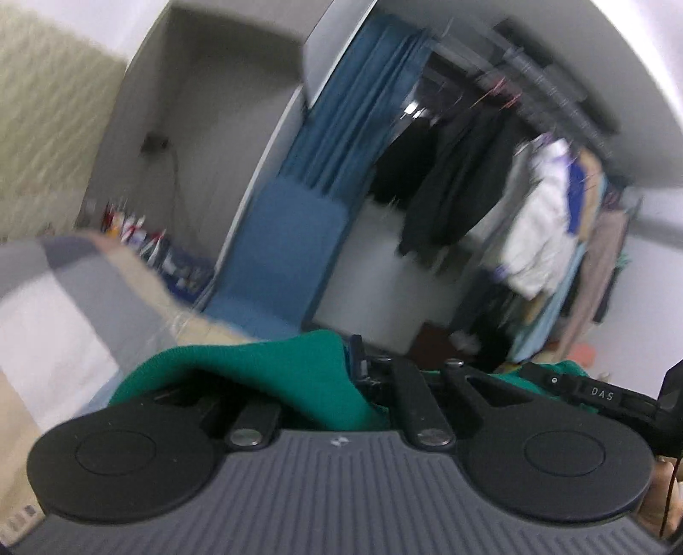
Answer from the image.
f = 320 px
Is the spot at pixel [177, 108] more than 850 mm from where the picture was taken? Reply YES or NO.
YES
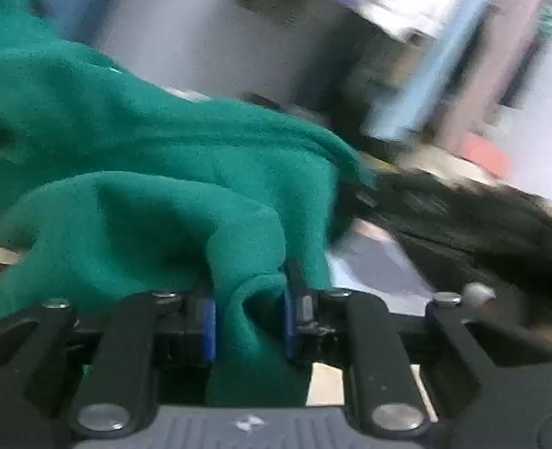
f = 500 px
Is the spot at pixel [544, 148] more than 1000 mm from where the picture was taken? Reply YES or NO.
YES
